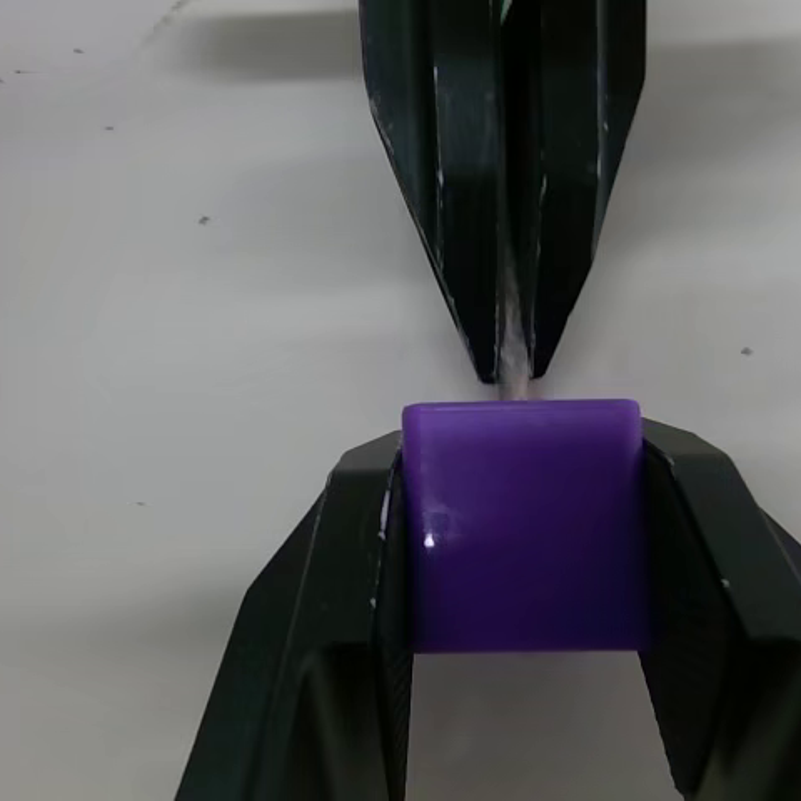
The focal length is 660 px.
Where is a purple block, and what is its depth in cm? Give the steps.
Position in the image: (524, 524)
Opposite edges: (522, 400), (526, 651)
Size in pixels = sqrt((526 - 522)^2 + (651 - 400)^2) = 251 px
Physical size: about 2.9 cm
Distance = focal length * physical size / size in pixels = 660 * 2.9 / 251 = 7.6 cm
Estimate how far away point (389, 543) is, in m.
0.069
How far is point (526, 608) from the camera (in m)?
0.076
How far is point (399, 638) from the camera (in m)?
0.068
